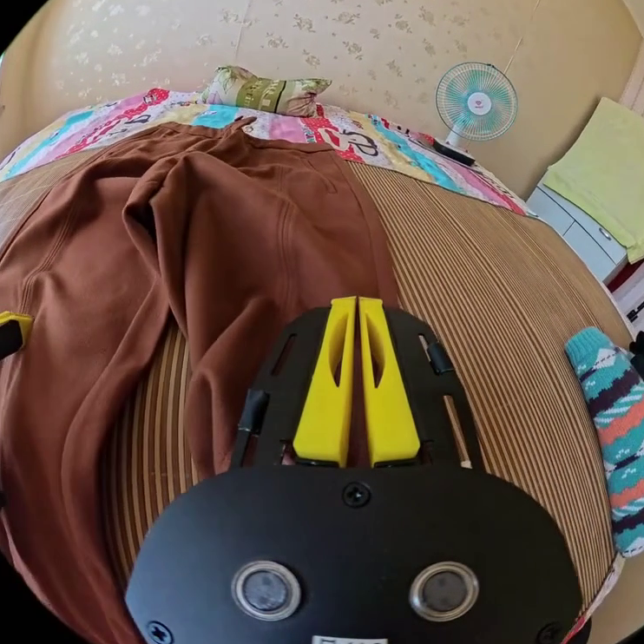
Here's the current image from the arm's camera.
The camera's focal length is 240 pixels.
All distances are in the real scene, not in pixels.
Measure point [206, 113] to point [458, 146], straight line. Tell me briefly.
Straight-line distance, point [206, 113] to point [458, 146]: 102.0 cm.
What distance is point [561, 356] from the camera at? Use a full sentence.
Point [561, 356] sits 21.8 cm from the camera.
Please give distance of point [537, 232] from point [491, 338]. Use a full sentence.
The direct distance between point [537, 232] and point [491, 338] works out to 56.8 cm.
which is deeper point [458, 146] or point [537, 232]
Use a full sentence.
Seen from the camera, of point [458, 146] and point [537, 232] the further one is point [458, 146].
